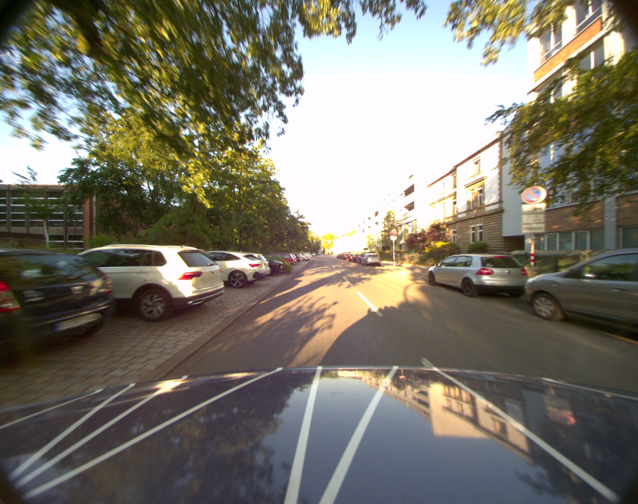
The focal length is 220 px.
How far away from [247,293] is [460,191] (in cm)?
2789

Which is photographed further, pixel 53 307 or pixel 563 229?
pixel 563 229

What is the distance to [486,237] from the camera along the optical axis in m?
22.5

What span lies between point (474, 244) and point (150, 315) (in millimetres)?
25388

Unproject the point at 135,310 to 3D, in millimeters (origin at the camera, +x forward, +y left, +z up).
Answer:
(4628, 3815, -1153)

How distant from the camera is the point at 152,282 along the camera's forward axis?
4670 millimetres

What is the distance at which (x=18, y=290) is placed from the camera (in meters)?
2.91

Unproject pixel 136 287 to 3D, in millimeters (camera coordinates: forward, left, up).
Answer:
(4622, 3781, -684)

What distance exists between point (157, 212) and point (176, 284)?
22992mm

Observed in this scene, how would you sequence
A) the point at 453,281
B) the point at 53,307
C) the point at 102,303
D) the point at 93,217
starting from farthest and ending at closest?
the point at 93,217, the point at 453,281, the point at 102,303, the point at 53,307

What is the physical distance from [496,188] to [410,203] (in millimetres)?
18381

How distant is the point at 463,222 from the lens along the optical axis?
26.1 metres

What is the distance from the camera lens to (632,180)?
7.30m

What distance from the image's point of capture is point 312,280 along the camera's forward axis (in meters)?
13.1

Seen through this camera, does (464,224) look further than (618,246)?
Yes

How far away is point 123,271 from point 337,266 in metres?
20.3

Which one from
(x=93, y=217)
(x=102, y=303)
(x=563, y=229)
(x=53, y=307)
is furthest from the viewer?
(x=93, y=217)

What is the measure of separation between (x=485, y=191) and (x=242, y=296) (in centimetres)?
2534

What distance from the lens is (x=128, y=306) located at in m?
4.61

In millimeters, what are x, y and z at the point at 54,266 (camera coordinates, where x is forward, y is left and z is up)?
(3366, 3994, -177)

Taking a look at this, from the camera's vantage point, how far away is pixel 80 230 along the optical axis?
24.0 meters

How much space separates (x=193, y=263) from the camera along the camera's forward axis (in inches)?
206

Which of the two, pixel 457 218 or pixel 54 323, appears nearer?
pixel 54 323
